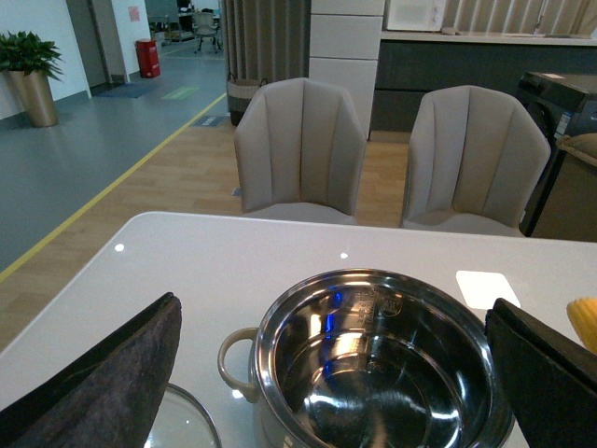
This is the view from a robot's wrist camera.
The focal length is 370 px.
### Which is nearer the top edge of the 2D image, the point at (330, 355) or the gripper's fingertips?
the gripper's fingertips

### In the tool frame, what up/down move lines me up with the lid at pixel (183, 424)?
33.6 centimetres down

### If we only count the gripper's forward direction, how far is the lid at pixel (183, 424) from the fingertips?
17.7 centimetres

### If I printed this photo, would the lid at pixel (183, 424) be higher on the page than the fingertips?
no

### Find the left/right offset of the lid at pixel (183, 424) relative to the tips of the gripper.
13.9 centimetres left

